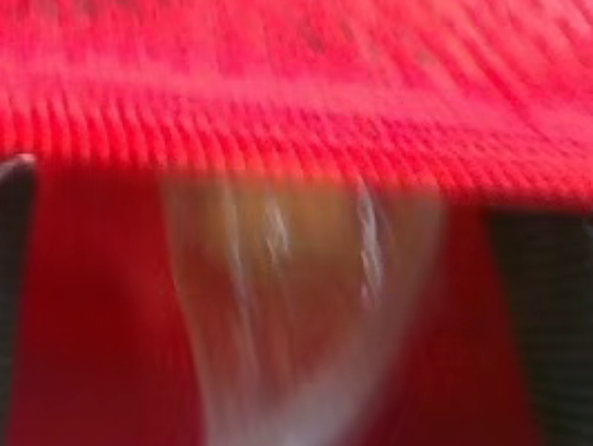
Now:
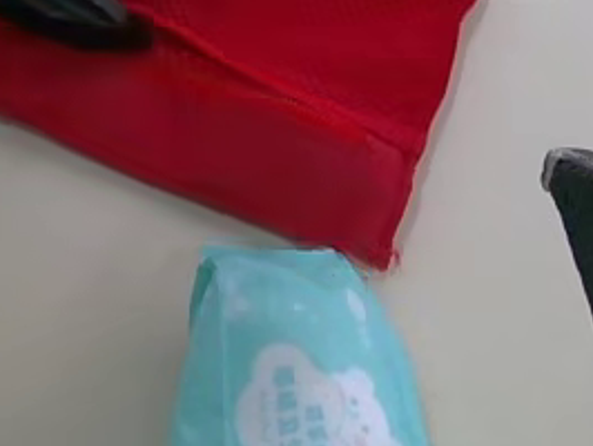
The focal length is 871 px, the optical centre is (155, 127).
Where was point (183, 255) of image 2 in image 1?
out of view
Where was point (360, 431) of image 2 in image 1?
out of view
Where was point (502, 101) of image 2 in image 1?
out of view
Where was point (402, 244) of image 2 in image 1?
out of view
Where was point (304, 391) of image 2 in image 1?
out of view
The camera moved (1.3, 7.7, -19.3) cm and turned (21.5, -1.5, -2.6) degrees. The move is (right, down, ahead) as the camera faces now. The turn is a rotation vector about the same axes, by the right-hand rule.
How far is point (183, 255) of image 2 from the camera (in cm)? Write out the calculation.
Match in image 1: out of view, so can't triangulate
Depth by eye ≈ 23.7 cm
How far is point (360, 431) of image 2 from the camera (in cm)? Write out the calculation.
Match in image 1: out of view, so can't triangulate
Depth by eye ≈ 17.9 cm
